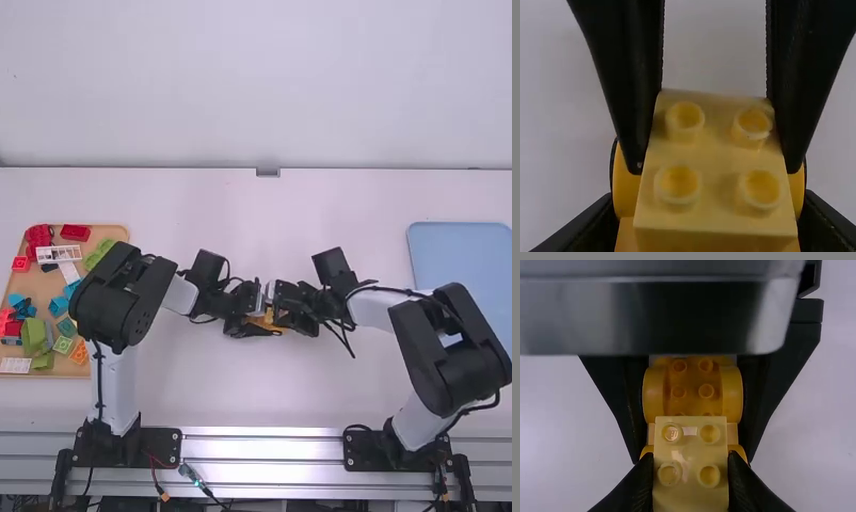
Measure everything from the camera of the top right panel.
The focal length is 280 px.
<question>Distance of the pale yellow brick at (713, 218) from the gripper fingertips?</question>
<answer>1.4 in</answer>
